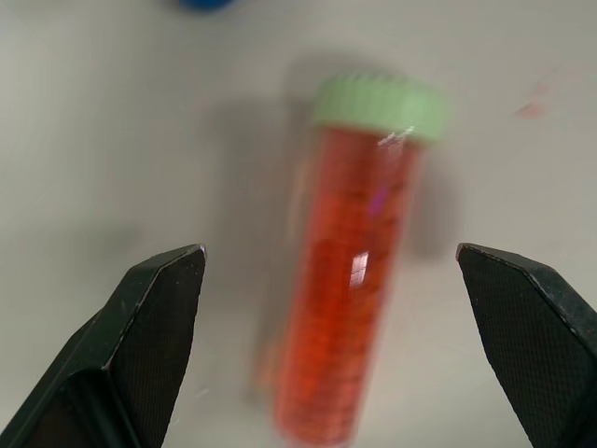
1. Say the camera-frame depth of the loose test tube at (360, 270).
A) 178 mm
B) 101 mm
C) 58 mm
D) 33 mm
B
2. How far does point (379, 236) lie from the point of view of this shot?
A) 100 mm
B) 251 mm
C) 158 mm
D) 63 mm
A
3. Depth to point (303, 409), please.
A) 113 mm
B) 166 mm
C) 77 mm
A
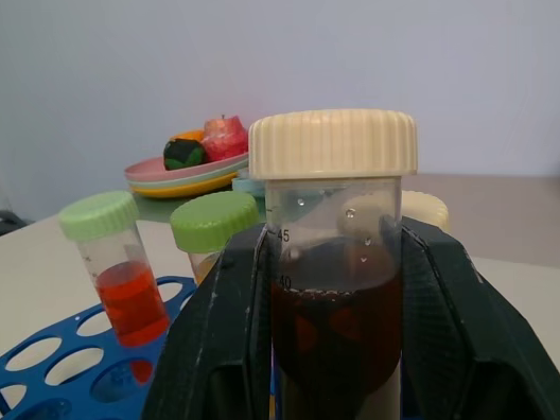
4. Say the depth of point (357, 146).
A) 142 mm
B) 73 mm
B
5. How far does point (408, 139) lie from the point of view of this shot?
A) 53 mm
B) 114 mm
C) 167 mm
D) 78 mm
D
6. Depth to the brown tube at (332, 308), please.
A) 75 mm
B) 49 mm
A
